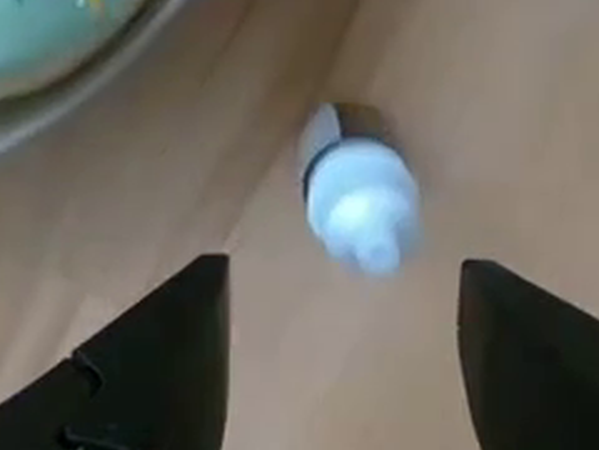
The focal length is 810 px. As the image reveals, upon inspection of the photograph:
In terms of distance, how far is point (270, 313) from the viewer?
0.171 m

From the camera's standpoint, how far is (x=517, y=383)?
0.089m

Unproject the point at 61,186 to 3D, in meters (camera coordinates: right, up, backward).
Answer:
(-0.047, 0.008, -0.159)

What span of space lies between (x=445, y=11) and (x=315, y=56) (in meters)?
0.025

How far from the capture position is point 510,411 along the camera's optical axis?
3.62 inches

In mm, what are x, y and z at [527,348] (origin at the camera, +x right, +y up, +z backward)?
(24, -13, -87)

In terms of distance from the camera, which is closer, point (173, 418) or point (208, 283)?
point (173, 418)

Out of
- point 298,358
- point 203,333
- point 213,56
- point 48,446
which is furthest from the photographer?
point 298,358

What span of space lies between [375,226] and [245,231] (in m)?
0.053

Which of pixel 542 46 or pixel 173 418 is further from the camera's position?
pixel 542 46

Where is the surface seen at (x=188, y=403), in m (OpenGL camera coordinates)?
(-0.010, -0.016, -0.077)

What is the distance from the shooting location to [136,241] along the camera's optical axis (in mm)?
164

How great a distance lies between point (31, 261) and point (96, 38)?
0.062 m

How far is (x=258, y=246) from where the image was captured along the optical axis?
165 mm

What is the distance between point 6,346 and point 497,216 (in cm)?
10.6

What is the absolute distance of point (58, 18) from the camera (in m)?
0.114

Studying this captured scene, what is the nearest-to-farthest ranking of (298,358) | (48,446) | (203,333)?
(48,446) < (203,333) < (298,358)

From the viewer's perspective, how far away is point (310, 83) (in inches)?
5.98

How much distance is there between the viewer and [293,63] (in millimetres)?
150

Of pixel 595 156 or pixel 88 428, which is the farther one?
pixel 595 156

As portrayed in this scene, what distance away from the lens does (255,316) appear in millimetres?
171

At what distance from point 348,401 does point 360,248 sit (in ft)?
0.241

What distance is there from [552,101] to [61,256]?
4.02 inches
